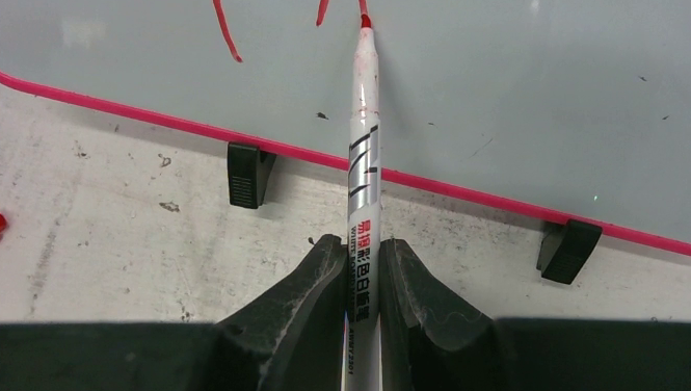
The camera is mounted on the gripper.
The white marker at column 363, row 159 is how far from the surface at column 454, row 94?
My estimate is 0.045 metres.
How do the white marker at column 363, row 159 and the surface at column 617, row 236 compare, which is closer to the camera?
The white marker at column 363, row 159.
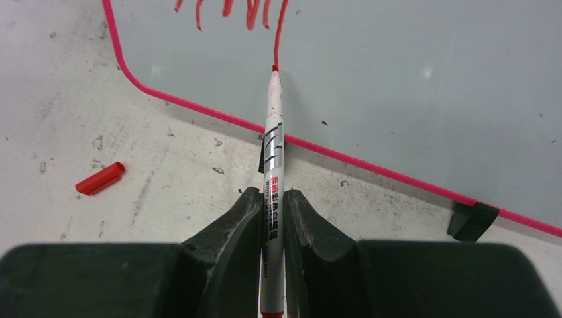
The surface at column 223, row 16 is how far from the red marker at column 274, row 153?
My estimate is 0.086 metres.
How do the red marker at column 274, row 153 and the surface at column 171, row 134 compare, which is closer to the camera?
The red marker at column 274, row 153.
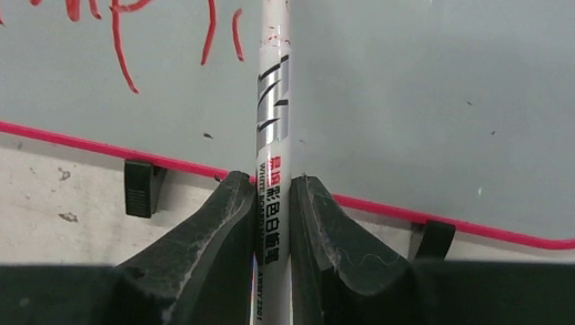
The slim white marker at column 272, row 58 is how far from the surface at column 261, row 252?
My estimate is 0.054 metres.
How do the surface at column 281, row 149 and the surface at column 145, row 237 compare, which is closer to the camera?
The surface at column 281, row 149.
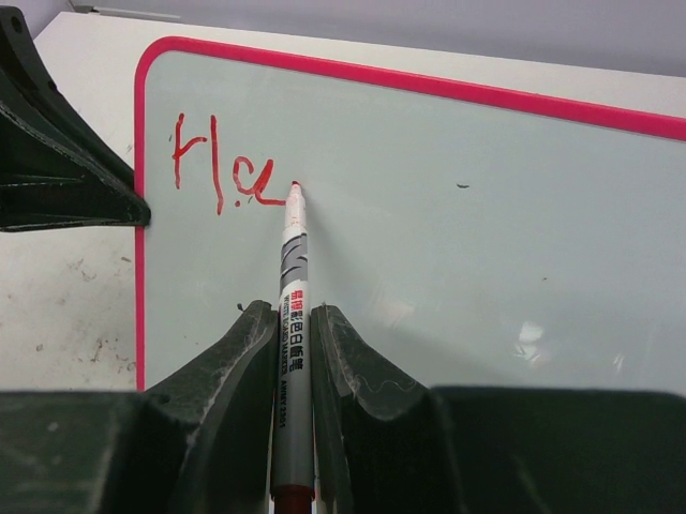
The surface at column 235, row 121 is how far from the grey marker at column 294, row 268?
My estimate is 0.082 metres.
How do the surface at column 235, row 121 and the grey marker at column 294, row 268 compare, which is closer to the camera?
The grey marker at column 294, row 268.
